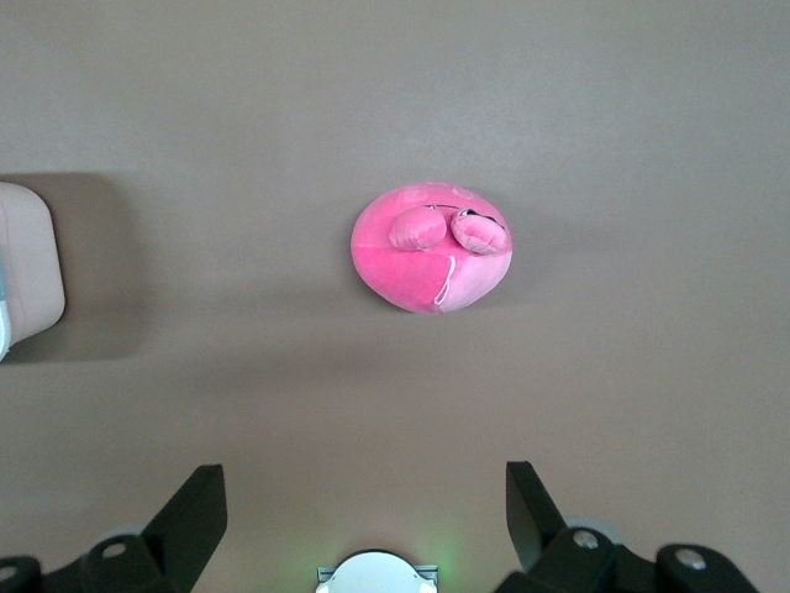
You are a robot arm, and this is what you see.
More than 400 mm wide: is that true of the toy at (432, 246)?
A: Yes B: No
B
